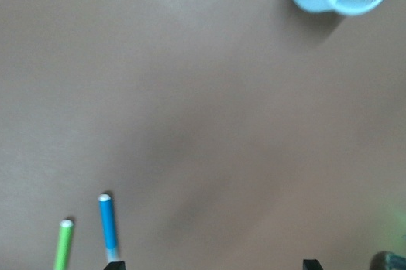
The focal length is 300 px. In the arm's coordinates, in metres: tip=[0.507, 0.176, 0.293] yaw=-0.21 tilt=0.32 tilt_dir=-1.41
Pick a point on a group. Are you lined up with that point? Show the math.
Group: pixel (107, 225)
Going straight down, the gripper lands at: (200, 115)
Gap right in the image ≈ -0.156 m
Gap up in the image ≈ -0.167 m
Image right, in the arm's axes = (cos(yaw), sin(yaw)) = (cos(-0.21), sin(-0.21)) = (0.978, -0.208)
Image up, in the arm's axes = (-sin(yaw), cos(yaw)) = (0.208, 0.978)
Move = gap right × image right + gap up × image up = -0.156 × (0.978, -0.208) + (-0.167) × (0.208, 0.978) = (-0.187, -0.131) m
New position = tip + move = (0.507, 0.176) + (-0.187, -0.131) = (0.320, 0.045) m
Length of the move = √((-0.187)² + (-0.131)²) = 0.228 m
Lined up (within 0.02 m)? 0.228 ≥ 0.02, so no
